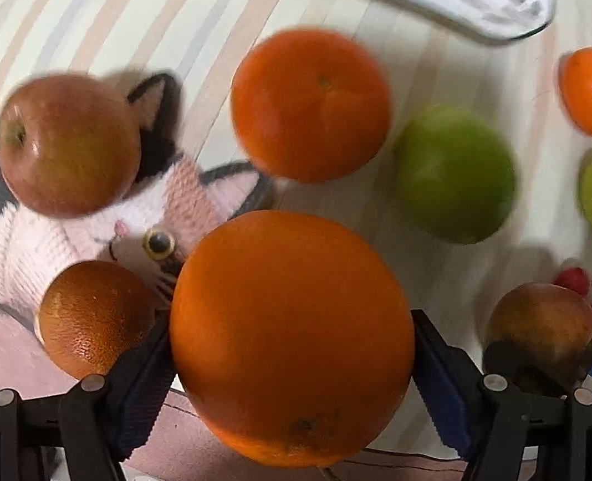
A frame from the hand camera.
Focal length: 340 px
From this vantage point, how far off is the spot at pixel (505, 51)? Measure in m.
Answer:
about 0.158 metres
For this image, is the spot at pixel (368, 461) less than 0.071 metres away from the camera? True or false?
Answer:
false
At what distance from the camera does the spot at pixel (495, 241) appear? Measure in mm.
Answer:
about 169 millimetres
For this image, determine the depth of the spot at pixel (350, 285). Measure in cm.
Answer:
about 8.9 centimetres
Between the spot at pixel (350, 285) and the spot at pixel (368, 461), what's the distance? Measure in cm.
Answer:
about 15.8 centimetres
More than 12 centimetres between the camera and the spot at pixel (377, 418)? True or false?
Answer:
false
